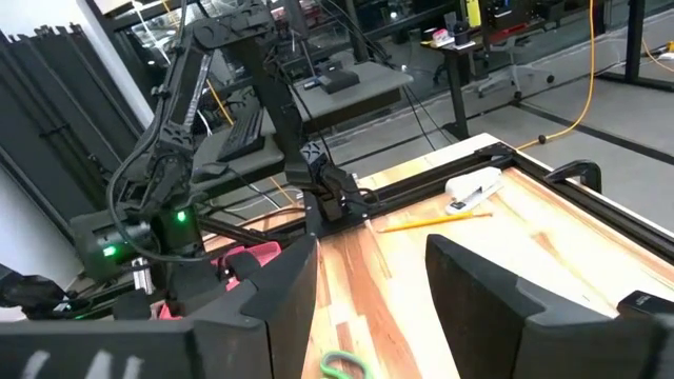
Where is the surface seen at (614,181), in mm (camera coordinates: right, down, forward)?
(1482, -43, 1845)

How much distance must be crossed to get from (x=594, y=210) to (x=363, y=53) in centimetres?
119.7

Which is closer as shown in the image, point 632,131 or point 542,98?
point 632,131

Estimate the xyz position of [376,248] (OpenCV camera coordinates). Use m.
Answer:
(0.059, 0.104, 0.598)

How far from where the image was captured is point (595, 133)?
2.315 m

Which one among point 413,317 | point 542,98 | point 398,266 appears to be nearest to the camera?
point 413,317

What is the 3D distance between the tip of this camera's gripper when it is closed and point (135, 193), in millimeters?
375

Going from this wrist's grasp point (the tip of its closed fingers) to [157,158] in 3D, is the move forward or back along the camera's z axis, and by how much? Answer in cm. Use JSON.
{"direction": "forward", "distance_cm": 27.1}

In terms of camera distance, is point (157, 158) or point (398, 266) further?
point (398, 266)

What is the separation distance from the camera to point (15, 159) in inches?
88.70

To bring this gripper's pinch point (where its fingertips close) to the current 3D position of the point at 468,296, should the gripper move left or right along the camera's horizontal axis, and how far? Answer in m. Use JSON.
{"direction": "right", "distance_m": 0.018}

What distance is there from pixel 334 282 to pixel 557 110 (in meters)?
2.982

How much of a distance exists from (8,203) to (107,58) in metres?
1.442

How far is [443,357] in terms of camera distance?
0.392 metres

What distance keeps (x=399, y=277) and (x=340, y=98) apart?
0.676m

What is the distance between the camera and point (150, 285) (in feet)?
2.076

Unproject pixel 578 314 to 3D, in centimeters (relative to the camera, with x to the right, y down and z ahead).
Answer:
(4.2, 2.2, 6.0)

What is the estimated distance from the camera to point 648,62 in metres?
2.932

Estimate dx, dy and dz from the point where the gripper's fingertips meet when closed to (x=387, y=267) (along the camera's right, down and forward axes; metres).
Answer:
(0.060, 0.107, 0.439)

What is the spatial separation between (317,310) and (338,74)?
88.9 centimetres

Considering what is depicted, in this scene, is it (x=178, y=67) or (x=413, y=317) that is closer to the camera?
(x=178, y=67)

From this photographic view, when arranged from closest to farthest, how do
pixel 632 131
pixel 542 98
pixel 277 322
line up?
pixel 277 322, pixel 632 131, pixel 542 98

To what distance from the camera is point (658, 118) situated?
2.229 metres

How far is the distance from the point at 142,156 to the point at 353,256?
14.23 inches

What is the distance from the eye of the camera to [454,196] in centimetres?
60.7

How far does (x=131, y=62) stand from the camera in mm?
3187

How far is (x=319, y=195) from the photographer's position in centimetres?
64.8
